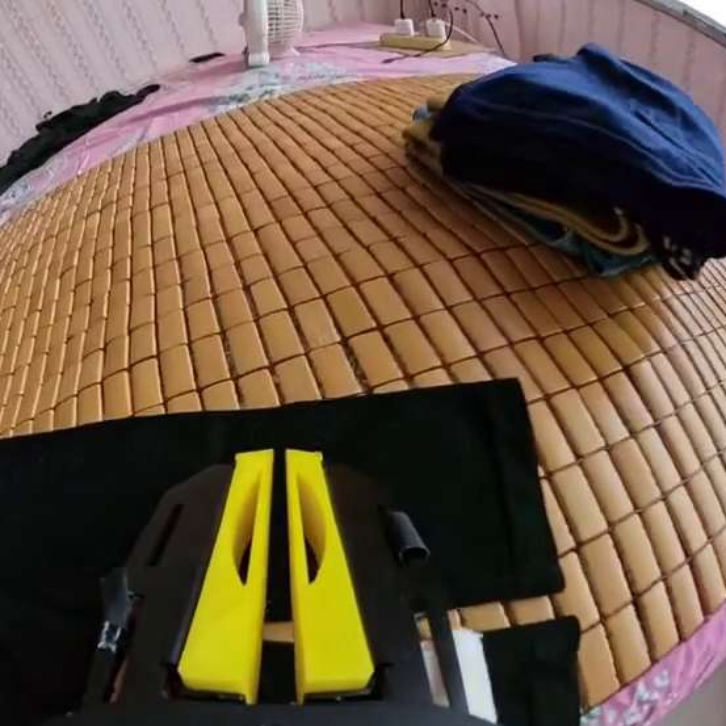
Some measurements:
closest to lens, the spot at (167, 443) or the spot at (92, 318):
The spot at (167, 443).
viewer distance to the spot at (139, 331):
13 inches.
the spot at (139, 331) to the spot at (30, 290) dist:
12 inches.
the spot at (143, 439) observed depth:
10 inches.
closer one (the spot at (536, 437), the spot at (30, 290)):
The spot at (536, 437).
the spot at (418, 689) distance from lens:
2 inches.
